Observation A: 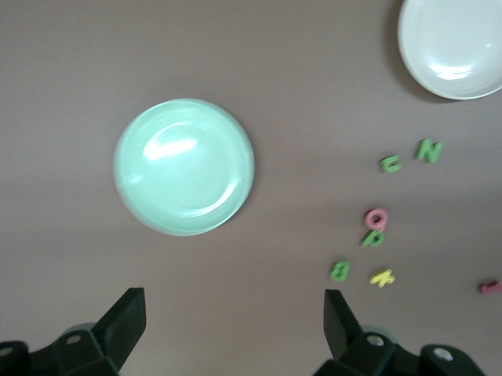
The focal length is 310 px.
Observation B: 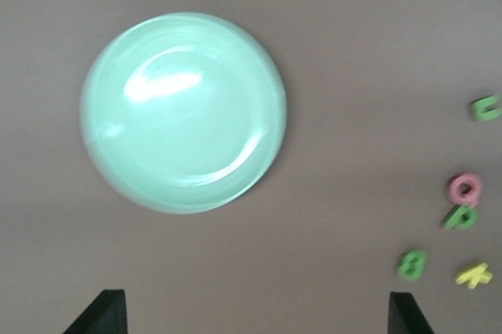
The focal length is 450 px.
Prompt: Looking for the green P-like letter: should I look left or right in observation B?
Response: right

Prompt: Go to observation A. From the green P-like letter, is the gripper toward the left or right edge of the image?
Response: left

